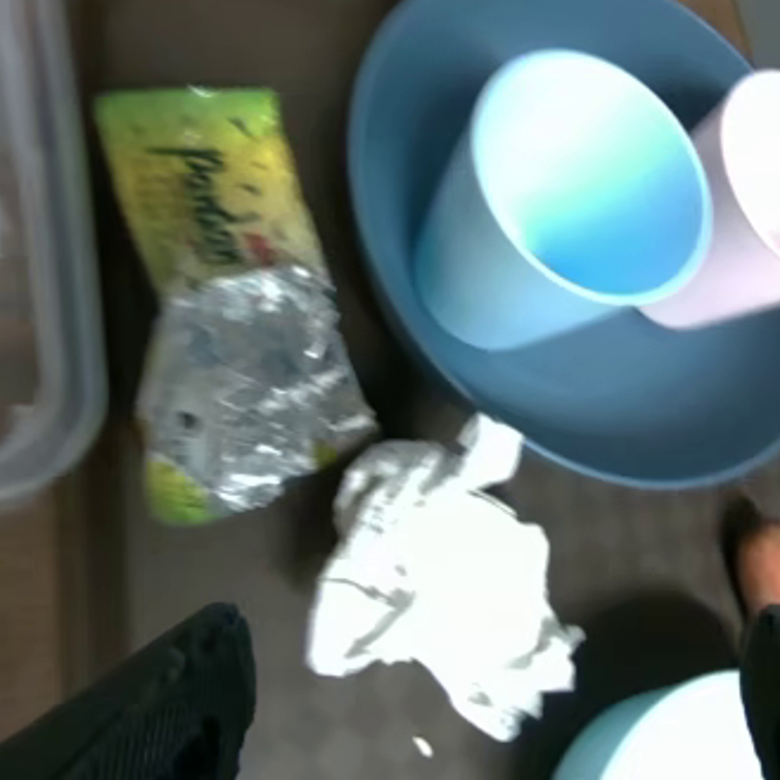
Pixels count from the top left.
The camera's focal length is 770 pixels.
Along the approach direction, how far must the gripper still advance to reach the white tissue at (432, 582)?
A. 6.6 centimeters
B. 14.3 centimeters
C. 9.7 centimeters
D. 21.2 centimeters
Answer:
C
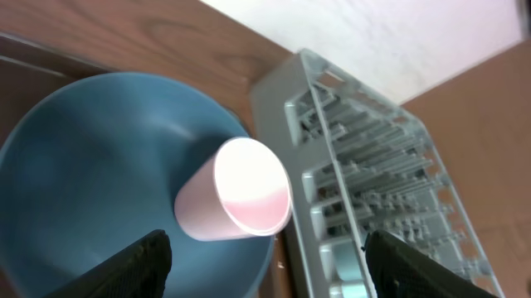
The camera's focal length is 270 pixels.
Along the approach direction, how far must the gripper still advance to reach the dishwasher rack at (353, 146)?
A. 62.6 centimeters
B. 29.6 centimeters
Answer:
B
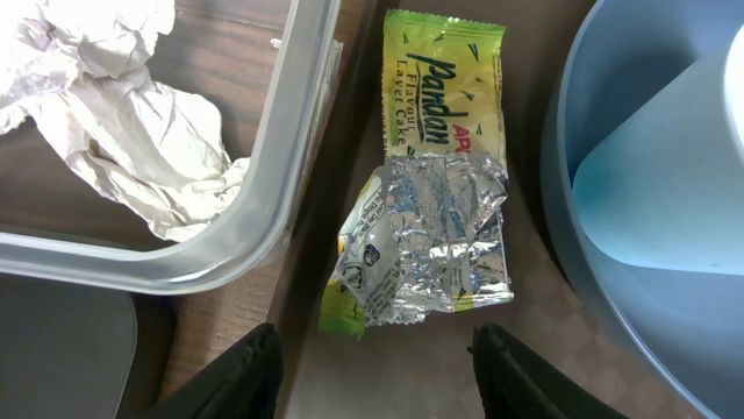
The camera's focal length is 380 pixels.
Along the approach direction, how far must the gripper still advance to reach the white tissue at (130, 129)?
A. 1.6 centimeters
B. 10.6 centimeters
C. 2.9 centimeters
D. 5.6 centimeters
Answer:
D
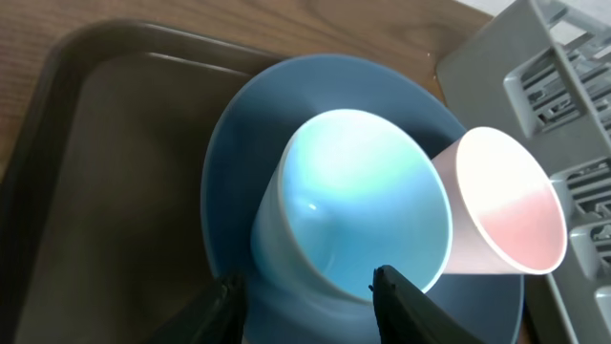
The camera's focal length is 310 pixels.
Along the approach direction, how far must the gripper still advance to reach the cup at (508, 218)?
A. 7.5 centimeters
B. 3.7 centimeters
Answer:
A
